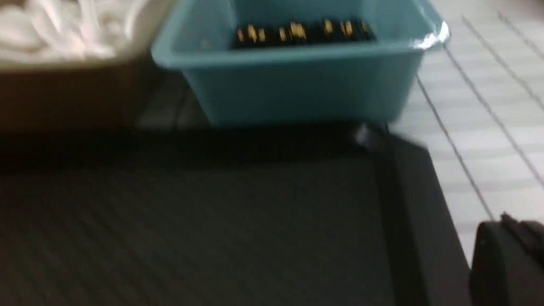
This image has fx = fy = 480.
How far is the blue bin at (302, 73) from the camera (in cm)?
37.8
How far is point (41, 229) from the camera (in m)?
0.34
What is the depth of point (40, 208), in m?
0.36
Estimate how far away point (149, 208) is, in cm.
35.6
